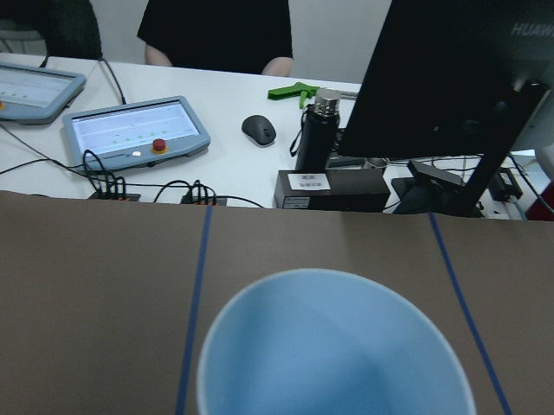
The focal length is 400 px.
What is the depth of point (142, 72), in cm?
111.6
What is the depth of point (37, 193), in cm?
77.2
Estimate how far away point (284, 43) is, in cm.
138.7
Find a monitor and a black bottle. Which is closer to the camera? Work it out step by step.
Monitor: pixel (459, 78), depth ≈ 65.7 cm
Black bottle: pixel (320, 127), depth ≈ 76.6 cm
Comparison: 65.7 < 76.6
Answer: monitor
